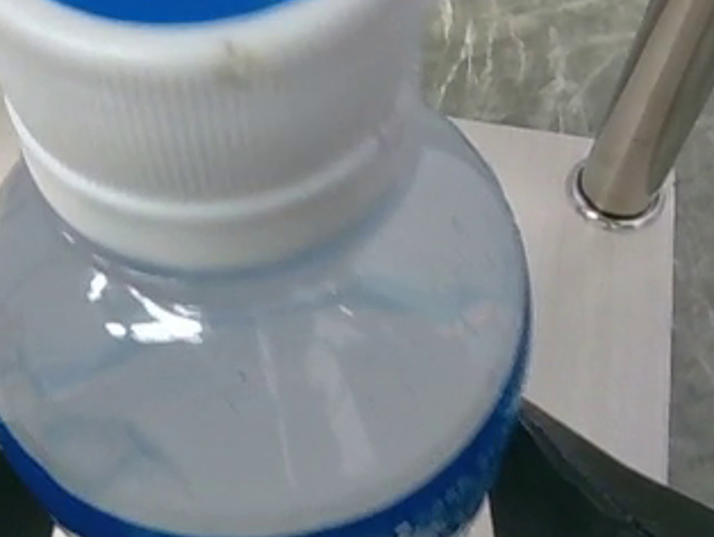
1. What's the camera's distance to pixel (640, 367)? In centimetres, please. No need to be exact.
27
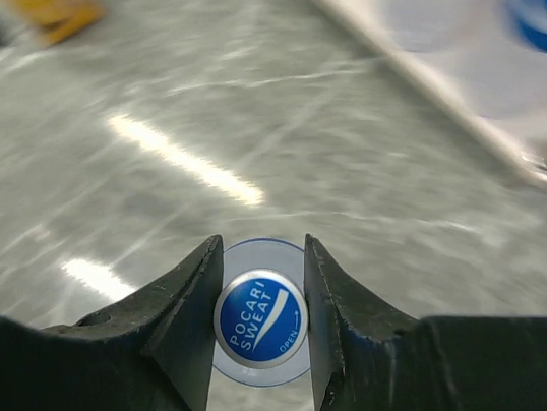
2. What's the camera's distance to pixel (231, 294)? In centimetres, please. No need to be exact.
12
